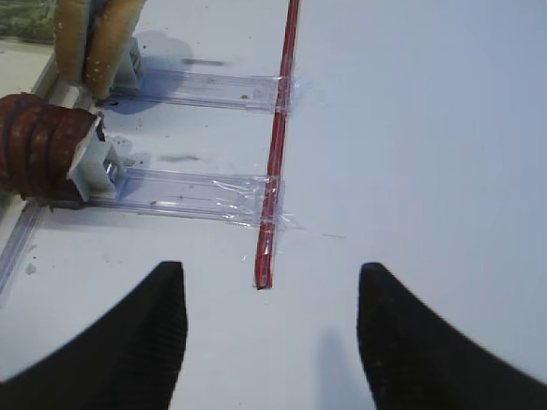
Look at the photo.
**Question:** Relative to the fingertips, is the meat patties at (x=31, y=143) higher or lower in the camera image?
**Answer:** higher

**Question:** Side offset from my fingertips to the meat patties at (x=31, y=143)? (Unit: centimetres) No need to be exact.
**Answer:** 15 cm left

